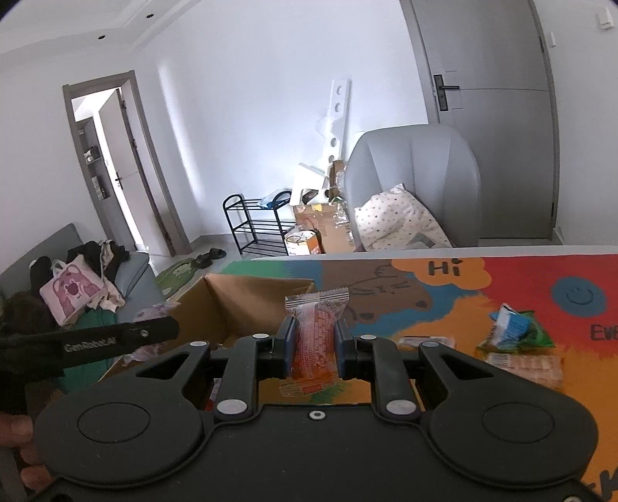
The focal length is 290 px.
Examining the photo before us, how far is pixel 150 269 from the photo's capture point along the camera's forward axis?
1.516m

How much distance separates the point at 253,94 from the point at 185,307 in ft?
6.771

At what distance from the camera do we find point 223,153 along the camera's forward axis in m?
2.283

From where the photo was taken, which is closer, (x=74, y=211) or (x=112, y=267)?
(x=112, y=267)

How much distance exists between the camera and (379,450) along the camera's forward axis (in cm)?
4.4

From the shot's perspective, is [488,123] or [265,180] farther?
[265,180]

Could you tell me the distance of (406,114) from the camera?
159.4cm

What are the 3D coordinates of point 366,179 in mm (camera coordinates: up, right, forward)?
(262, 171, 972)

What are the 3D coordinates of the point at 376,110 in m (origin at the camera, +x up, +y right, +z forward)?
(0.919, 0.375, 1.652)

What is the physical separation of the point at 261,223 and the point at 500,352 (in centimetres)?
237.4

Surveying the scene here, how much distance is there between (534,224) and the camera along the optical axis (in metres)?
1.552

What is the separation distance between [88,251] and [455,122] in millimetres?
2412

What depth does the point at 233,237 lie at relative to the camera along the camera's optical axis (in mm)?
2417

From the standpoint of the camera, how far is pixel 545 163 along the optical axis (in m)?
1.333

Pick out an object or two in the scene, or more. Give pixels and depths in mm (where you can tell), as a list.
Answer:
- small clear pack (411, 341)
- pink pack (525, 367): 201 mm
- orange-red snack packet (314, 340): 125 mm

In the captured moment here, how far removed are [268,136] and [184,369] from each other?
2.197 m

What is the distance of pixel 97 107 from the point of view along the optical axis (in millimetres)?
2381

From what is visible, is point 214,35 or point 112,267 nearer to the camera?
point 112,267
